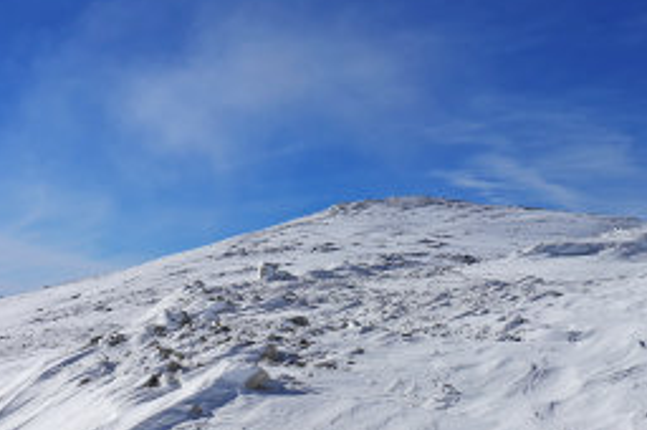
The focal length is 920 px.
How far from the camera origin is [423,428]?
5746 mm

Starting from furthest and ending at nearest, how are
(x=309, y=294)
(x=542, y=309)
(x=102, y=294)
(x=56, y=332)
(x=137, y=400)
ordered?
(x=102, y=294) → (x=56, y=332) → (x=309, y=294) → (x=542, y=309) → (x=137, y=400)

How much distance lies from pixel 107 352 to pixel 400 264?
299 inches

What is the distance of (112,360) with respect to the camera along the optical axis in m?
7.99

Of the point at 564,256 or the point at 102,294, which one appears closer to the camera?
the point at 564,256

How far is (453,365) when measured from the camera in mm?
7175

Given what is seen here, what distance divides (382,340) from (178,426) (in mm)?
2736

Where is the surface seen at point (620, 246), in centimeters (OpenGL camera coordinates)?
(479, -52, -1462)

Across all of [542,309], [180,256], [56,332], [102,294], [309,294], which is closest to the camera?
[542,309]

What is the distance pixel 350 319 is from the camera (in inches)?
370

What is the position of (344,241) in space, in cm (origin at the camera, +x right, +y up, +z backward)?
(47, -57, -1926)

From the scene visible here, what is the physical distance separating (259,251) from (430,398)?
1353cm

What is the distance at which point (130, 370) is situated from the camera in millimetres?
7340

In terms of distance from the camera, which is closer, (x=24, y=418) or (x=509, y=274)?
(x=24, y=418)

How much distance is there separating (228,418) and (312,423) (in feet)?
1.81

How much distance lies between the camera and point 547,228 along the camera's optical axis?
21871 mm

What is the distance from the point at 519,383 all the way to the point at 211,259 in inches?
560

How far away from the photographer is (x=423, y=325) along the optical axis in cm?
890

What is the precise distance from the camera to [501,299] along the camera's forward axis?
1003 cm

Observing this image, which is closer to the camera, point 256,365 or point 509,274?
point 256,365

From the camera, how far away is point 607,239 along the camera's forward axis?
611 inches

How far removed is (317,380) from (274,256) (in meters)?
11.0

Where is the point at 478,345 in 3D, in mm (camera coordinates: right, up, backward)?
(1325, -1110, -7795)
